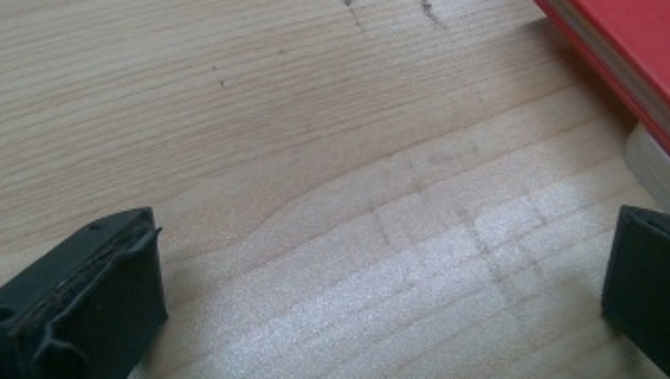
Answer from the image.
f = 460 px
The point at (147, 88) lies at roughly 0.124m from the camera.
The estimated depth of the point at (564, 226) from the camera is 0.104m.
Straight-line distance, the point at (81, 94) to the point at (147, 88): 0.018m.
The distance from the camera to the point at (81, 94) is 0.123m.
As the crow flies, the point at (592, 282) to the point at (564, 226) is 0.013m.
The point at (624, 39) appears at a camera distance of 0.102m.
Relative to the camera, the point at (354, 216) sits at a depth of 0.106m.
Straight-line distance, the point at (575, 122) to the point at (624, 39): 0.023m.
